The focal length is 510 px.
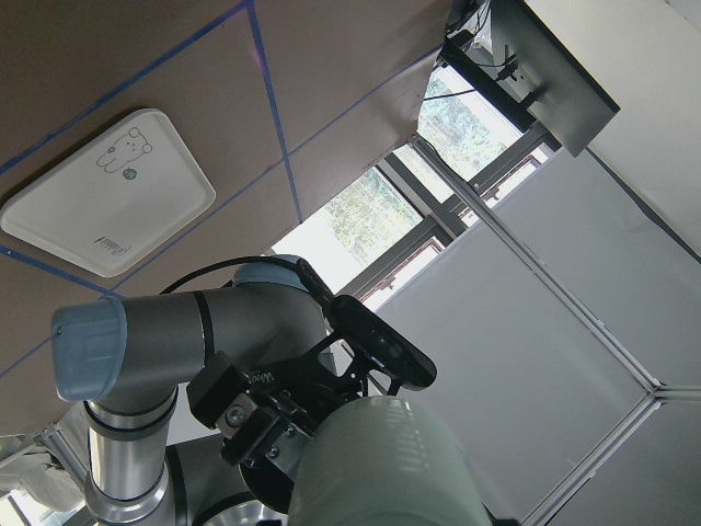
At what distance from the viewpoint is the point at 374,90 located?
3.236 feet

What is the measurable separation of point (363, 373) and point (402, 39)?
73.6cm

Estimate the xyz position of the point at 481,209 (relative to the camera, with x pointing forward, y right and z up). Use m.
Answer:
(1.335, 0.344, 0.145)

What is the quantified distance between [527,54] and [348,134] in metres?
0.386

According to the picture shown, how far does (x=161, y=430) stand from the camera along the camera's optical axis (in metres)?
0.453

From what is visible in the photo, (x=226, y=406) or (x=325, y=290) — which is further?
(x=325, y=290)

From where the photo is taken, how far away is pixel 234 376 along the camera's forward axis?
0.265 meters

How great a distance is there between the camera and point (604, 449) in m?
1.230

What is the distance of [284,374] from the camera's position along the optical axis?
0.326m

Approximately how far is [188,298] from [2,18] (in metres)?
0.266

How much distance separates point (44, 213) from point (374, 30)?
21.52 inches

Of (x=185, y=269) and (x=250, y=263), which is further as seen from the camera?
(x=185, y=269)

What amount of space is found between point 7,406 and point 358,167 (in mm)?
916

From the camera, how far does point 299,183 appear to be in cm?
110.5

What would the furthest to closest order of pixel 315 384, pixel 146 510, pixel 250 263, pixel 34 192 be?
pixel 34 192
pixel 146 510
pixel 250 263
pixel 315 384

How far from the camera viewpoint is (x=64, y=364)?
363mm

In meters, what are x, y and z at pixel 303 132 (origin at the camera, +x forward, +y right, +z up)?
(0.921, -0.084, 0.241)

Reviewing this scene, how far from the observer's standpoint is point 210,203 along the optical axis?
0.869m

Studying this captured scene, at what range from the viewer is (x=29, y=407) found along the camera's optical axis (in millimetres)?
1058

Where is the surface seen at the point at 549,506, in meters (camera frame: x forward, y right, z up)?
(1.221, 0.479, -0.582)

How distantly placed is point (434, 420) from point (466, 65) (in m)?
1.095

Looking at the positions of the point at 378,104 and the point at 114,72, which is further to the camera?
the point at 378,104

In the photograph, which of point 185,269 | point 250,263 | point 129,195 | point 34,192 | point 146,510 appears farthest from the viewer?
point 185,269
